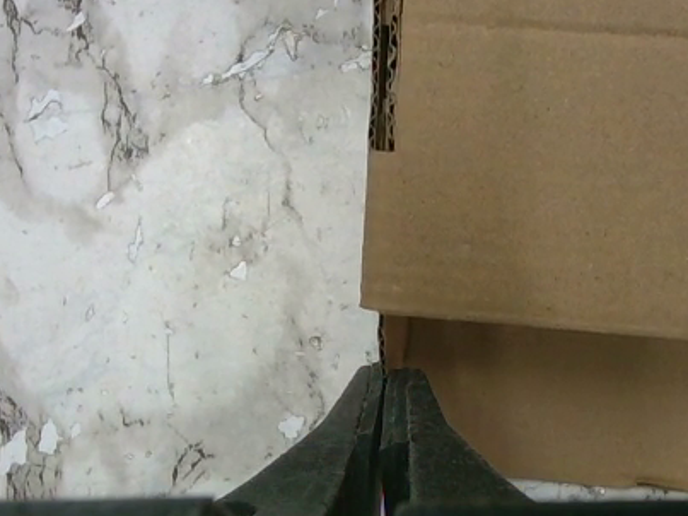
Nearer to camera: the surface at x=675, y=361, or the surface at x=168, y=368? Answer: surface at x=675, y=361
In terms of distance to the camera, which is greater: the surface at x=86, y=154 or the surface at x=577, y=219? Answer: surface at x=86, y=154
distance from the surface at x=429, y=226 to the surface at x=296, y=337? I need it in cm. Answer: 7.5
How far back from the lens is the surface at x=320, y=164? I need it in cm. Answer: 18.8
